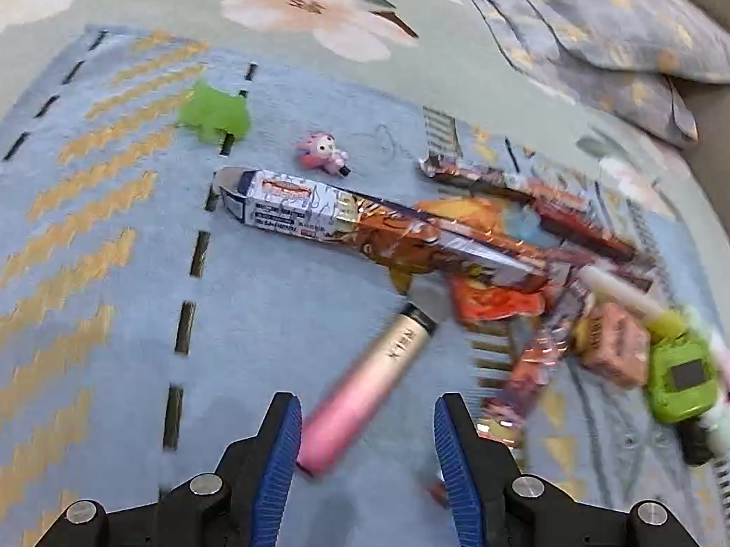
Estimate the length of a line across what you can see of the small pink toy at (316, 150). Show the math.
Actual span ≈ 3.0 cm
Opposite edges: (296, 145), (347, 158)
Span in pixels = sqrt((347 - 296)^2 + (158 - 145)^2) = 53 px
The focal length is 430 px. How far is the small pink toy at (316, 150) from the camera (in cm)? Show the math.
Depth = focal length * actual span / span in pixels = 430 * 3.0 / 53 = 24.3 cm
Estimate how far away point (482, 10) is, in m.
0.646
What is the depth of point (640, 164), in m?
0.541
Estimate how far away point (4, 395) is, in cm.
11.7
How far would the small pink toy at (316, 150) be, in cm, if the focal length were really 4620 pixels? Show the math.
Depth = focal length * actual span / span in pixels = 4620 * 3.0 / 53 = 261.5 cm
